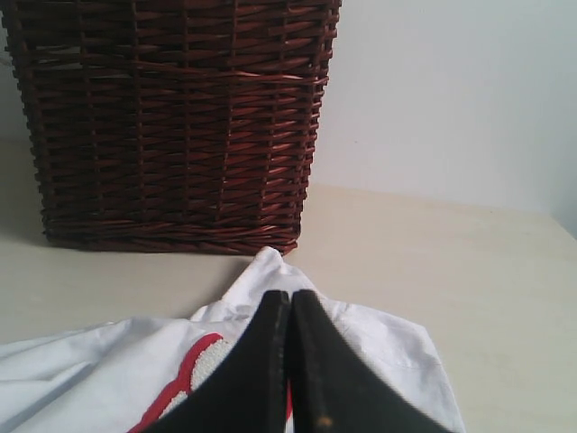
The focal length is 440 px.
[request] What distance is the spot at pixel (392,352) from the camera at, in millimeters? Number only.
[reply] 404
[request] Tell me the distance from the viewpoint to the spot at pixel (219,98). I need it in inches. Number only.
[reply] 16.5
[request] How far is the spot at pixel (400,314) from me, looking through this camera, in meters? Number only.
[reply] 0.456
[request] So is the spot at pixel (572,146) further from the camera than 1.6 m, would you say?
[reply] No.
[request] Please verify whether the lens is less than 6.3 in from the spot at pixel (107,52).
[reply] No.
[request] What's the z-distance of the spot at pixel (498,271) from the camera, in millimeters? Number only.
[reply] 555
